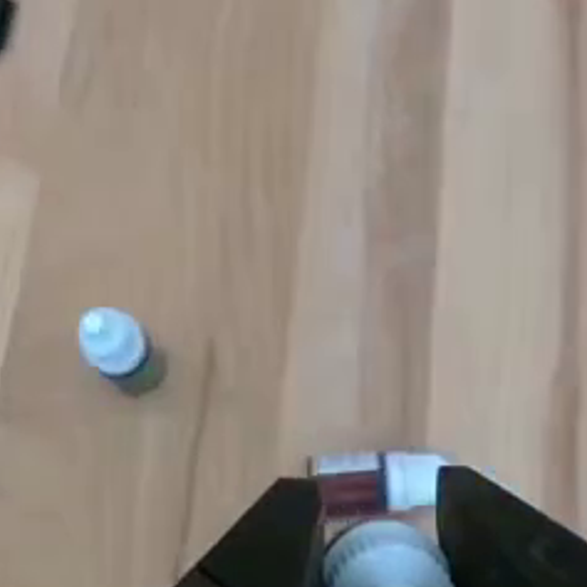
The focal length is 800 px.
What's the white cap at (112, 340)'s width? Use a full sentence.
To grasp the white cap at (112, 340), the gripper must open about 1.8 cm.
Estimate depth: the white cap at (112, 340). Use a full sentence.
The distance between the lens and the white cap at (112, 340) is 22.0 cm.
